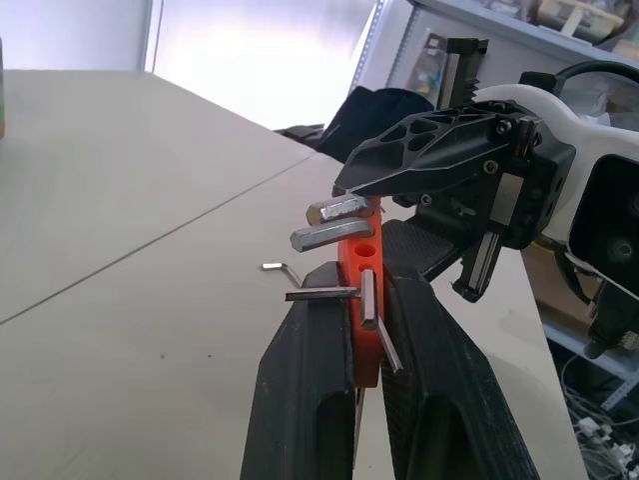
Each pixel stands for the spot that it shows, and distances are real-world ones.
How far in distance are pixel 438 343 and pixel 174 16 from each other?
1.137 metres

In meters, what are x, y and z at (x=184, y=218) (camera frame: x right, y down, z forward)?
(-0.131, -0.022, 0.378)

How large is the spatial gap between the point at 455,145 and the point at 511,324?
14.55 inches

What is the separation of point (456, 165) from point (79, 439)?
0.684 feet

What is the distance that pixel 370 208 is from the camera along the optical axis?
0.292 feet

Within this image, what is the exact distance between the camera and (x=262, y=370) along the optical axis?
0.066m

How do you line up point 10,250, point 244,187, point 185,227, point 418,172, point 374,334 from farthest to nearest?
point 244,187 > point 185,227 > point 10,250 > point 418,172 > point 374,334

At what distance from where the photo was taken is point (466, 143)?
0.120 meters

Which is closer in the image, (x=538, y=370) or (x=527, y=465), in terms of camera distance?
(x=527, y=465)

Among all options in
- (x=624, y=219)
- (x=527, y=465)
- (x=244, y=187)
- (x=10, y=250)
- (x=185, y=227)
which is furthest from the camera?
(x=244, y=187)

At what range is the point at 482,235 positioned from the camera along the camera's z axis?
0.473 ft

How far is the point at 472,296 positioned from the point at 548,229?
4.2cm

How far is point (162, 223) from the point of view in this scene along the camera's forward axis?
359 millimetres

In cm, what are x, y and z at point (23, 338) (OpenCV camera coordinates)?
(-16.8, 5.5, 21.9)

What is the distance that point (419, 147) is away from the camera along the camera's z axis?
4.36 inches

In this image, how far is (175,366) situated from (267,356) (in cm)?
19.7

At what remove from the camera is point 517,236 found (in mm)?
138

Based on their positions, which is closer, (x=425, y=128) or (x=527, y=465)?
(x=527, y=465)

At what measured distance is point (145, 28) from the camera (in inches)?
36.41

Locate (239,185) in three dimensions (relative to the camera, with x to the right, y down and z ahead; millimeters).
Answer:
(-100, -69, 484)

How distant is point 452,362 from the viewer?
64 millimetres

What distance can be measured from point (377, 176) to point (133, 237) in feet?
0.944

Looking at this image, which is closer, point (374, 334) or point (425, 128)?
point (374, 334)
